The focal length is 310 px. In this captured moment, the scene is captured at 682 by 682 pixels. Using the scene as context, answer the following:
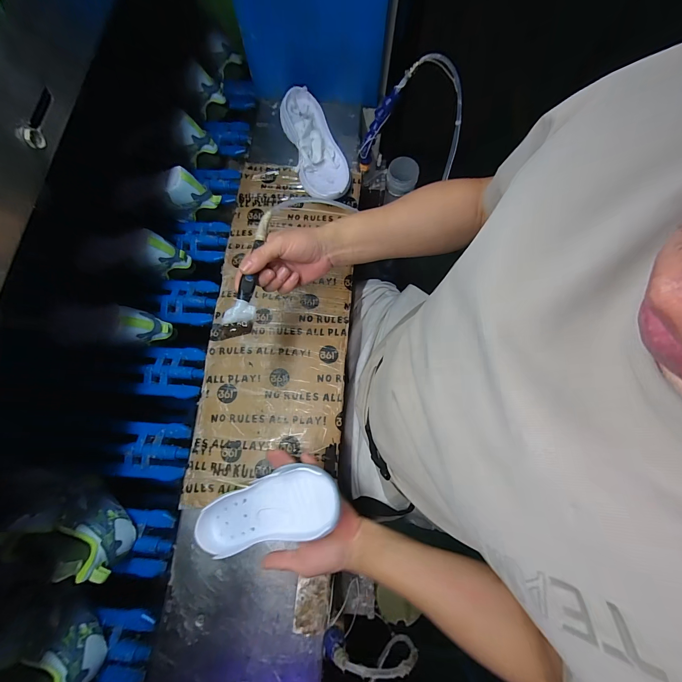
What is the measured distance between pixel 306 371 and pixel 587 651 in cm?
43.8

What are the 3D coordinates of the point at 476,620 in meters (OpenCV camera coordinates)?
(0.147, 0.302, 0.334)

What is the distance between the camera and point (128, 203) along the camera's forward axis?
1.998 feet

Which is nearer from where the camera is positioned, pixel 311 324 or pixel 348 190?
pixel 311 324

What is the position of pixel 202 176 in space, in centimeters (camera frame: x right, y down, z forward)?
(-31.5, -37.4, 70.1)

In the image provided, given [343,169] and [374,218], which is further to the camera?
[343,169]

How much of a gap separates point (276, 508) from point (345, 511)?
96 millimetres

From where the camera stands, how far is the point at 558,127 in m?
0.221

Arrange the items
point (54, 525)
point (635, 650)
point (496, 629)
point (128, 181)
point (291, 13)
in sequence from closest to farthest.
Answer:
point (635, 650) → point (496, 629) → point (54, 525) → point (128, 181) → point (291, 13)

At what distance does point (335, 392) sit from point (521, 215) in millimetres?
381

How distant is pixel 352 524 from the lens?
417 mm

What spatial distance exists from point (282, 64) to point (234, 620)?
1.263 meters

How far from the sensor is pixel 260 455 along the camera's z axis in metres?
0.501

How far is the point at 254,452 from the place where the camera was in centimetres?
50.3

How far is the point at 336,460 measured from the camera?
50.1 centimetres

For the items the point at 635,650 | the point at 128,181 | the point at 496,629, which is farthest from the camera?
the point at 128,181

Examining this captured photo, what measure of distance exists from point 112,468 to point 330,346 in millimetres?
429

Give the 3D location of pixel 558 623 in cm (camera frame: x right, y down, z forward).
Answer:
(11.7, 15.2, 16.6)

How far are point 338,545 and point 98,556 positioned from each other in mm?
340

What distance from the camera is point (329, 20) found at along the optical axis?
0.791 meters

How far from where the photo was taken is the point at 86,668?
42.5 centimetres

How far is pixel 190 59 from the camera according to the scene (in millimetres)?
635
